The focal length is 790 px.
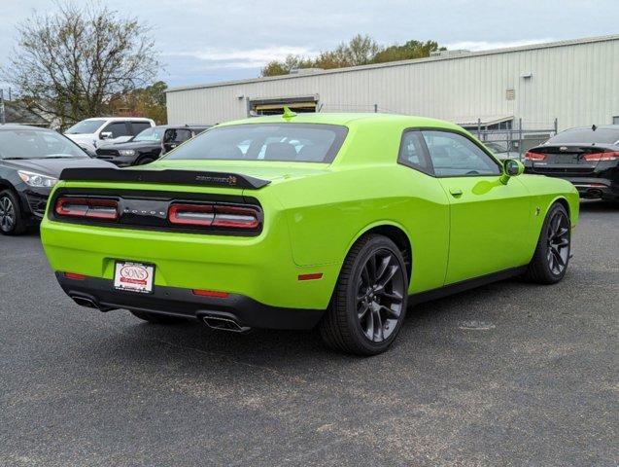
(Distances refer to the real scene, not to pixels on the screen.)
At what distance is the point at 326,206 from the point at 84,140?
19.7 meters

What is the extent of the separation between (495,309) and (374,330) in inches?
60.6

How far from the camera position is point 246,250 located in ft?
12.9

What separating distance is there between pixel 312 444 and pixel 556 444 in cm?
104

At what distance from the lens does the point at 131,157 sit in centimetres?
1927

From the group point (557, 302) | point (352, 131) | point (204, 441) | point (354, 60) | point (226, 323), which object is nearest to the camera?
point (204, 441)

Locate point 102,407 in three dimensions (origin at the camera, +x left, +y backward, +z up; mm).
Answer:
(1017, -3883, -852)

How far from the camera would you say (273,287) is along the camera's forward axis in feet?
13.3

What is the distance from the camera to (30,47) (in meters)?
37.8

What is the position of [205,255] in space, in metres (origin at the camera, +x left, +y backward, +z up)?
(0.53, -4.03, -0.11)

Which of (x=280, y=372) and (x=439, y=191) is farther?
(x=439, y=191)

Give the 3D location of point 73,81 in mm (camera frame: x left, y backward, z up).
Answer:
(11365, -38031, 7320)

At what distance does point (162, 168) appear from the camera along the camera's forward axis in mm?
4805

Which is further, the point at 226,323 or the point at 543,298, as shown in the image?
the point at 543,298

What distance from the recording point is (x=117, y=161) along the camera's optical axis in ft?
62.8

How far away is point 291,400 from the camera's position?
395cm

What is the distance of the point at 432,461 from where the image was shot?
10.5 ft

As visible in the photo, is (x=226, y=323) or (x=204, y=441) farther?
(x=226, y=323)

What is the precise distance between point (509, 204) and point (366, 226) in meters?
1.87

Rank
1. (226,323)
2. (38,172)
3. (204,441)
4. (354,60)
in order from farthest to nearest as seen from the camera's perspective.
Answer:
(354,60) > (38,172) > (226,323) > (204,441)

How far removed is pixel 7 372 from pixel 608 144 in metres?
10.3

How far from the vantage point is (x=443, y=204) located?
17.2 ft

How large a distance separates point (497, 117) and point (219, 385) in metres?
28.9
